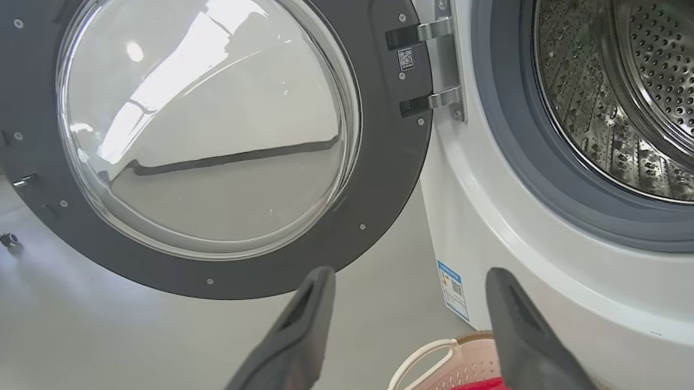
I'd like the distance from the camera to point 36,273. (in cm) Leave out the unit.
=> 131.5
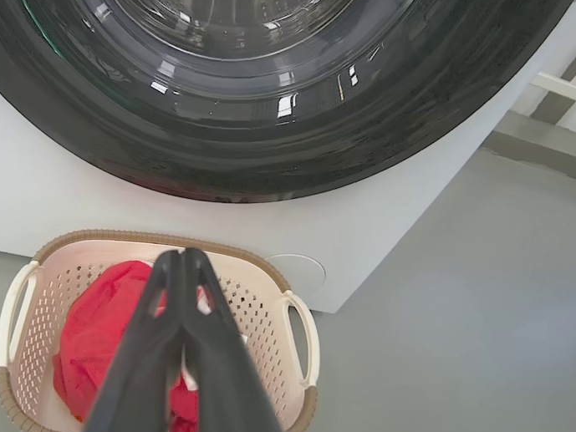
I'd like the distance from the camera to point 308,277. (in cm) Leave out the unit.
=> 56.7
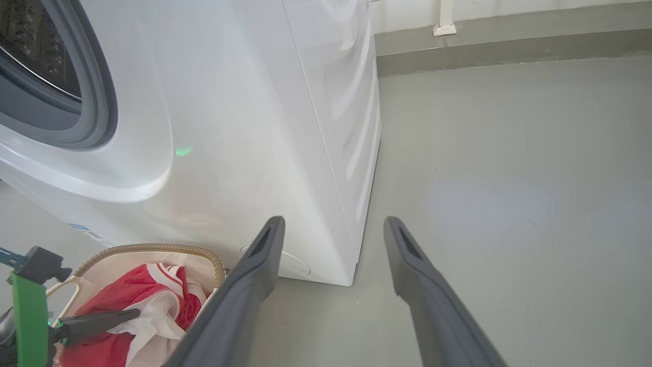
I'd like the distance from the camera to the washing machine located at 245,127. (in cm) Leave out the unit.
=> 17.2
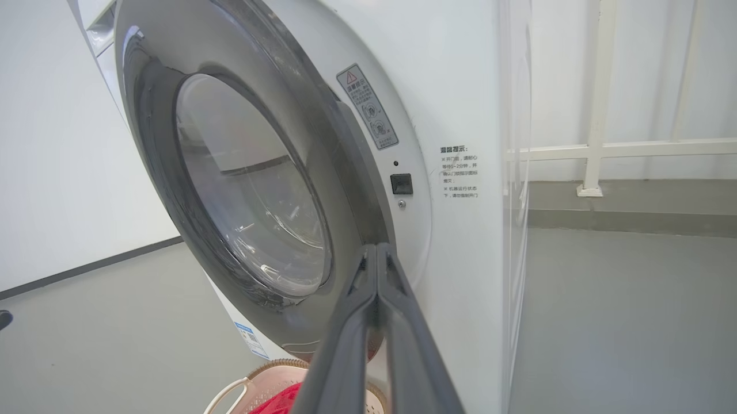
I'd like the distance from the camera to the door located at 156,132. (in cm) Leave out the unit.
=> 37.3
